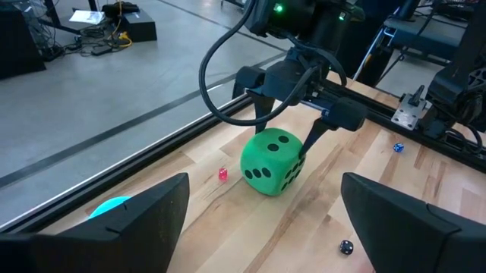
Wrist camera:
What direction, left or right, puts the gripper in line with the green die?
A: right
B: left
A
The green die: how far in front of the fingers, along the direction the hand points?
A: 0.22m
B: 0.06m
C: 0.11m
A
